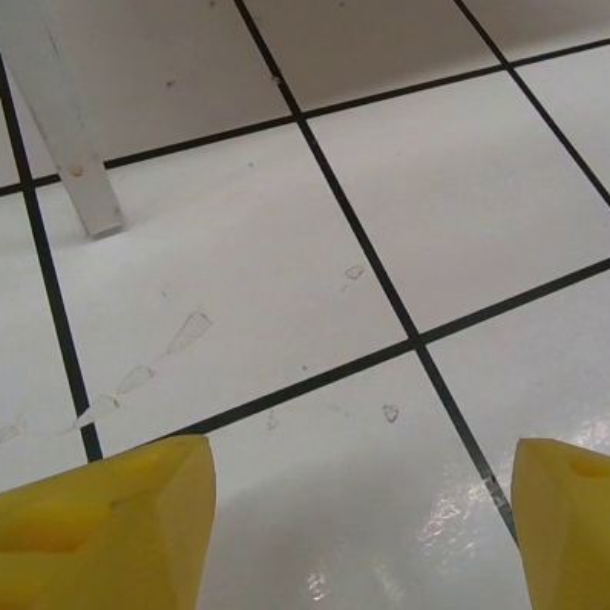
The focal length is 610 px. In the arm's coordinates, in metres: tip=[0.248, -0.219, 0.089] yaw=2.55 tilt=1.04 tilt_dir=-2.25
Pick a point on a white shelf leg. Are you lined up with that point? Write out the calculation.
White shelf leg: at (36, 59)
Going straight down, the gripper lands at: (311, 535)
Gap right in the image ≈ -0.074 m
Gap up in the image ≈ 0.087 m
Image right, in the arm's axes = (cos(yaw), sin(yaw)) = (cos(2.55), sin(2.55)) = (-0.830, 0.558)
Image up, in the arm's axes = (-sin(yaw), cos(yaw)) = (-0.558, -0.830)
Move = gap right * image right + gap up * image up = -0.074 * (-0.830, 0.558) + 0.087 * (-0.558, -0.830) = (0.013, -0.114) m
Target = tip + move = (0.248, -0.219) + (0.013, -0.114) = (0.261, -0.333) m
Distance to move = sqrt(0.013^2 + (-0.114)^2) = 0.115 m
Lined up (within 0.02 m)? 0.115 >= 0.02, so no
